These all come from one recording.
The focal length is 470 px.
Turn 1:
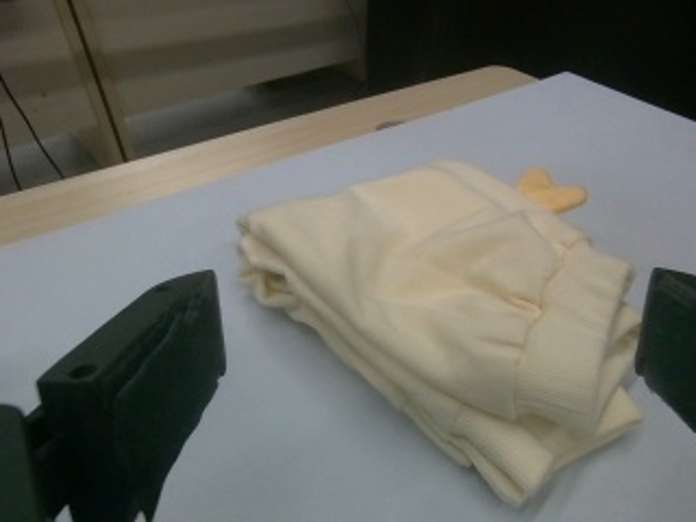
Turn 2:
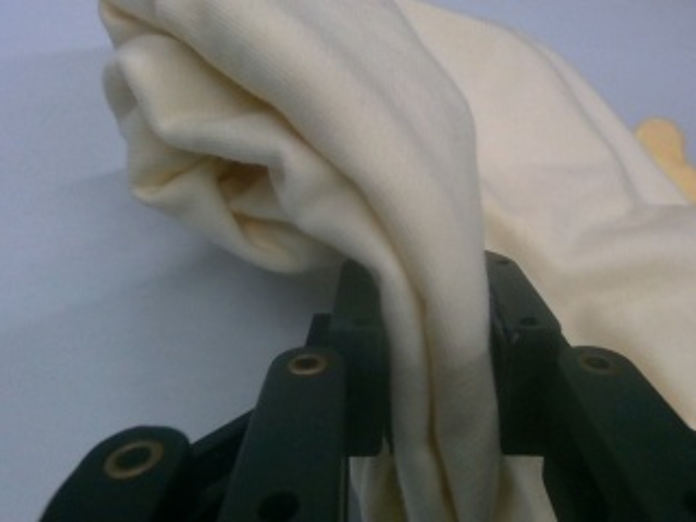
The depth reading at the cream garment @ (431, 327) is 3.1 inches.
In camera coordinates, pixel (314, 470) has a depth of 2.1 inches.
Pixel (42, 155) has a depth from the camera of 5.1 inches.
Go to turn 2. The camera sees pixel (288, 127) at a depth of 3.2 inches.
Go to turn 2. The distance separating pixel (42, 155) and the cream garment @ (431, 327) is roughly 4.5 inches.
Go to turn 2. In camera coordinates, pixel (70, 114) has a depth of 5.4 inches.
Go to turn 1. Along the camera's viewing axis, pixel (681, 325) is 3.0 inches out.
